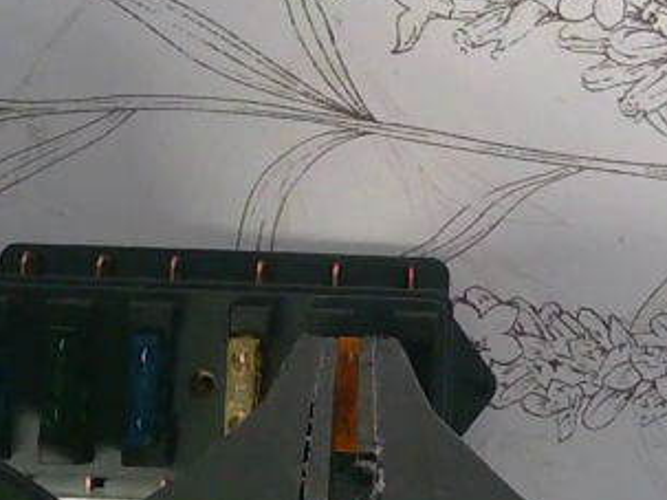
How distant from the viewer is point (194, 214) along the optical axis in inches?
7.47

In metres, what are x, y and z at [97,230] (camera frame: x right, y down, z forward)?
(-0.051, -0.004, 0.190)

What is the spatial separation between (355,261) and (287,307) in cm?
2.4

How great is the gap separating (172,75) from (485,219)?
0.07 m

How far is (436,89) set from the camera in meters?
0.19

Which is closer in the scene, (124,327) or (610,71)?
(124,327)

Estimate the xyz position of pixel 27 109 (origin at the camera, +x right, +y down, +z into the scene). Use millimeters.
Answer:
(-67, -31, 192)

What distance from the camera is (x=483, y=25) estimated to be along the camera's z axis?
7.52 inches

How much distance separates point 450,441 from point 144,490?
0.08 meters

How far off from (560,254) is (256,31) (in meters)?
0.08

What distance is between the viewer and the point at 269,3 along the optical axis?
19.2 centimetres

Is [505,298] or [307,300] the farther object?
[505,298]

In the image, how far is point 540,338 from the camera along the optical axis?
0.19 m

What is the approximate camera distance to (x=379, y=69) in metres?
0.19

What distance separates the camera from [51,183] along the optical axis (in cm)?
19.1

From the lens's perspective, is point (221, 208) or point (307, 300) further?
point (221, 208)

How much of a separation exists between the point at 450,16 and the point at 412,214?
0.04m

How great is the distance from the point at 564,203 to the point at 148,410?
0.10 m

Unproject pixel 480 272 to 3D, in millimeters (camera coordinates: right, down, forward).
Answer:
(32, 5, 188)

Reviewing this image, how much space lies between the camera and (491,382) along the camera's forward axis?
183 mm

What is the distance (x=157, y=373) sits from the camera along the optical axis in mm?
155
